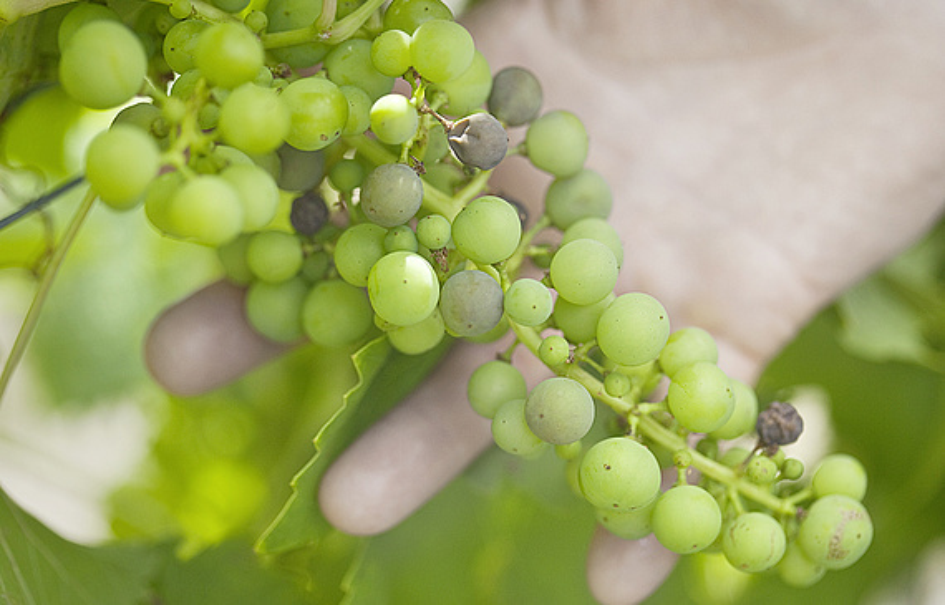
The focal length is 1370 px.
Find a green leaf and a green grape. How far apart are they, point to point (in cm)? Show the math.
Green leaf: pixel (340, 433), depth: about 25.7 cm
Green grape: pixel (103, 65), depth: about 19.4 cm
Gap across the image: about 6.4 cm
Depth gap = 25.7 - 19.4 = 6.3 cm
Straight-line distance = sqrt(gap across the image^2 + depth gap^2) = sqrt(6.4^2 + 6.3^2) = 9.0 cm
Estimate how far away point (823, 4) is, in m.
0.336
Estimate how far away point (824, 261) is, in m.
0.327
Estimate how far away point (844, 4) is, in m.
0.336
